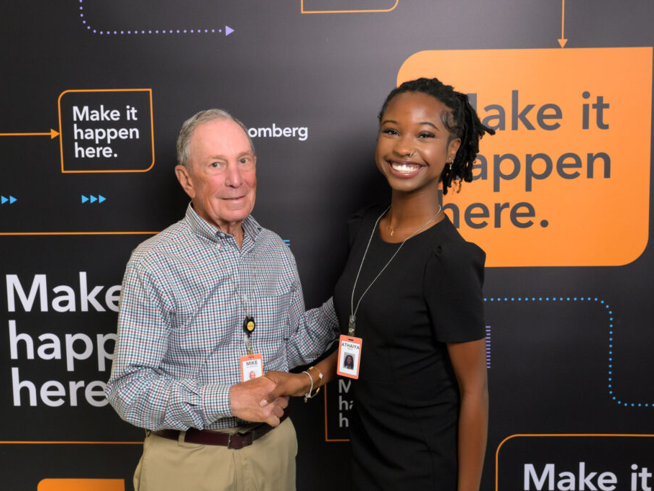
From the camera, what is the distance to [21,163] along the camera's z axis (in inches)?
76.8

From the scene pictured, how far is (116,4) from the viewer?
188 cm

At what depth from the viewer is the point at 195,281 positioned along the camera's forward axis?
1.37m

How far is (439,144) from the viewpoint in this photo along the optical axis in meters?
1.30

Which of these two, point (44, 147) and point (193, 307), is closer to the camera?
point (193, 307)

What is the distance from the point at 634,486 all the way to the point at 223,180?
1895 millimetres

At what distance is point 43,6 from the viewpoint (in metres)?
1.89

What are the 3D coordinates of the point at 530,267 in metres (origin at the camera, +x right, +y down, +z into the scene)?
(0.74, 0.08, 1.93)

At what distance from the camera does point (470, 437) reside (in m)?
1.27

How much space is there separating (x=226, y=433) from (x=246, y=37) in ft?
4.31

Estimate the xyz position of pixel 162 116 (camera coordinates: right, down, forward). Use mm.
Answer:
(-590, -460, 1915)

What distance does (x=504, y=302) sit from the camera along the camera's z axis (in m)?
1.95

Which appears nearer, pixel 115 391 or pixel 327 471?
pixel 115 391

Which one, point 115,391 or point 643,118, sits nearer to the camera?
point 115,391

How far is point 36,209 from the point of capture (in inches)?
77.7

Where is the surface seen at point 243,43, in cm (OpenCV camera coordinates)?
(-29, -71, 188)

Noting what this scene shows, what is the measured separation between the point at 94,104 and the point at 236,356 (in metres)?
1.11

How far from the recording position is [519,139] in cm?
187

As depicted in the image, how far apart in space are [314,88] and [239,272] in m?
0.80

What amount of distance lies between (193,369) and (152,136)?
94cm

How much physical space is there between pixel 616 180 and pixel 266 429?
146cm
